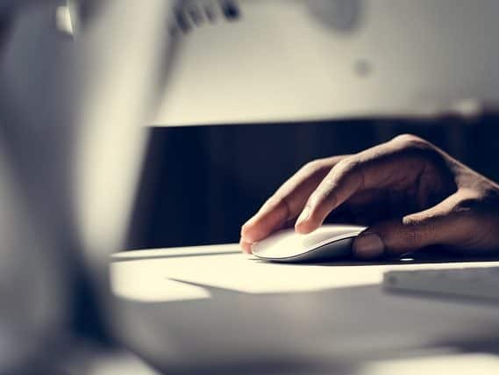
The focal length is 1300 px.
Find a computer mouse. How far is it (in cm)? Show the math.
Position in the image: (309, 244)
Edges: (252, 251), (365, 228)
Span in pixels = sqrt((365 - 252)^2 + (251 - 228)^2) = 115 px
True span: about 8.0 cm
Distance = focal length * true span / span in pixels = 1300 * 8.0 / 115 = 90.4 cm
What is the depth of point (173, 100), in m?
0.789
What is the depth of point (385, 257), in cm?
91.6
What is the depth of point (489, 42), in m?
0.797
